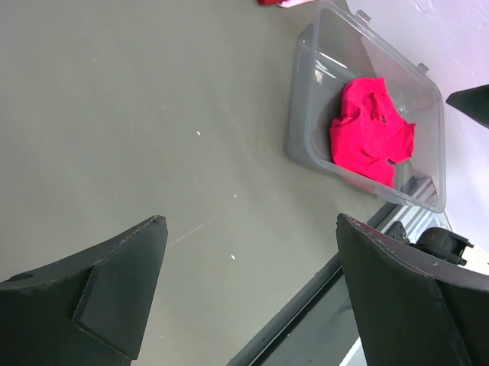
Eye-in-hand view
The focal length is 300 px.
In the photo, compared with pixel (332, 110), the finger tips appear lower.
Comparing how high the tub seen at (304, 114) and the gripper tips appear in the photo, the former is higher.
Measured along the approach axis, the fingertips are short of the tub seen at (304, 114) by 33.7 cm.
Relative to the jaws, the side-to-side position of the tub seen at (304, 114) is 9.1 cm right.
